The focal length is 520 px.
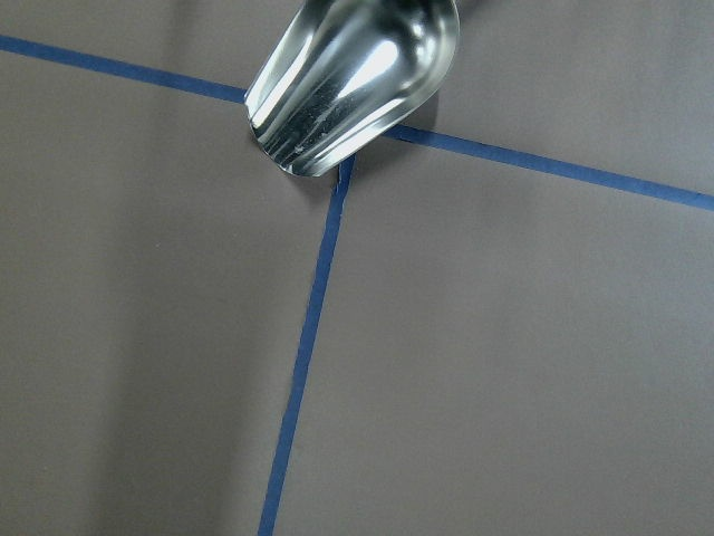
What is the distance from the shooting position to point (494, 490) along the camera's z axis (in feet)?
1.180

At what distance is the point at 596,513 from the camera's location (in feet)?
1.189

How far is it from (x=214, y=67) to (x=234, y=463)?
0.887 feet

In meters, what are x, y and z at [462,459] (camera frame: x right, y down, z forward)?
(0.072, 0.134, 0.359)

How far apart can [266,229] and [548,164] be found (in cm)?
20.0

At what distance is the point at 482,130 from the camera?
35.5 cm

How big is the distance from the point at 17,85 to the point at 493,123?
32.3 cm

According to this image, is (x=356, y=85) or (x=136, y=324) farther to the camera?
(x=136, y=324)

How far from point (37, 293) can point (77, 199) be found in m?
0.069

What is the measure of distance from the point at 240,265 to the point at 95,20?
191mm

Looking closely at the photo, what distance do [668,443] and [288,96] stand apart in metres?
0.355

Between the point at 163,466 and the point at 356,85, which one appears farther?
the point at 163,466

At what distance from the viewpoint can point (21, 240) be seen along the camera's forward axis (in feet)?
1.137

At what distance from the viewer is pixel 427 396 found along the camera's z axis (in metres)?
0.357

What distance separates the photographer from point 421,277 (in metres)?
0.356

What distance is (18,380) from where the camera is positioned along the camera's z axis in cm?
34.8

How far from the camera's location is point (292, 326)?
354 millimetres

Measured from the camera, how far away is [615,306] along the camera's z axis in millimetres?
361

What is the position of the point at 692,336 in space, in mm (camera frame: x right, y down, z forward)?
(236, 50, 363)

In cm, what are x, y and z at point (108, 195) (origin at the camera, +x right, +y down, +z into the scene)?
(-16.8, -4.7, 34.8)

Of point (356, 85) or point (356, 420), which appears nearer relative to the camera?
point (356, 85)
